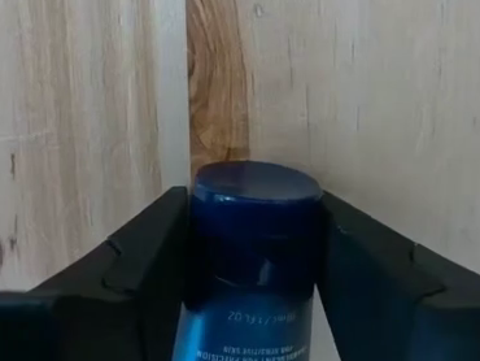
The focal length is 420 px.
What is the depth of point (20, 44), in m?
0.11
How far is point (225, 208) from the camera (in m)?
0.09
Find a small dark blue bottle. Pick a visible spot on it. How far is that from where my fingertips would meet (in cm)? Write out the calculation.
Where the fingertips would meet: pixel (246, 215), depth: about 11.0 cm
Small dark blue bottle: pixel (254, 201), depth: about 8.7 cm
Forward = object depth - fingertip depth = 8.7 - 11.0 = -2.3 cm
Right of the fingertips: about 0.0 cm
Down from the fingertips: about -0.7 cm
Total distance = sqrt(forward^2 + right^2 + down^2) = sqrt((-2.3)^2 + 0.0^2 + (-0.7)^2) = 2.4 cm
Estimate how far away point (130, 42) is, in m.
0.11
